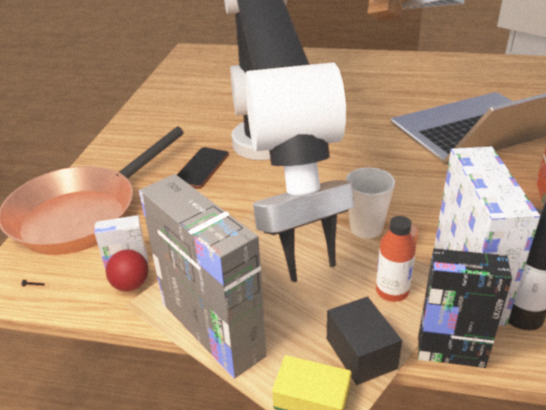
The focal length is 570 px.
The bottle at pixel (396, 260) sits 815 millimetres from the camera.
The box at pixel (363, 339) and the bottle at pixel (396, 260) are 139 millimetres apart.
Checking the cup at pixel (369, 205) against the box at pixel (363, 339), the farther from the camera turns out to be the cup.
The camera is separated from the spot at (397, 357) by 748 millimetres.
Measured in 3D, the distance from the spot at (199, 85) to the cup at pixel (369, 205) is 762 millimetres.
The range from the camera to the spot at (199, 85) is 1521 millimetres.
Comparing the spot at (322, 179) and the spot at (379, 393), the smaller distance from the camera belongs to the spot at (379, 393).
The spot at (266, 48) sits 784 millimetres from the camera.
